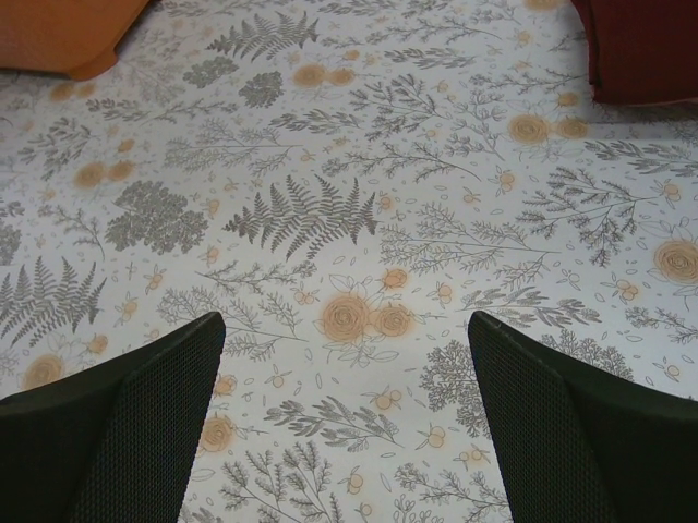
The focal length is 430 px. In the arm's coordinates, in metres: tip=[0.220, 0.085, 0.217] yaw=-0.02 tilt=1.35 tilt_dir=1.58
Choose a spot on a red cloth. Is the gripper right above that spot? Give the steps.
Red cloth: pixel (644, 40)
Going straight down, the gripper lands at: (395, 412)
Error right in the picture ~ 0.233 m
Error up in the picture ~ 0.287 m
Picture right, in the arm's axes = (cos(yaw), sin(yaw)) = (cos(-0.02), sin(-0.02)) = (1.000, -0.020)
Picture up, in the arm's axes = (-sin(yaw), cos(yaw)) = (0.020, 1.000)
Move = error right * picture right + error up * picture up = 0.233 * (1.000, -0.020) + 0.287 * (0.020, 1.000) = (0.239, 0.282) m
New position = tip + move = (0.220, 0.085) + (0.239, 0.282) = (0.459, 0.367) m
Length of the move = sqrt(0.239**2 + 0.282**2) = 0.370 m
Lined up (within 0.02 m)? 0.370 >= 0.02, so no
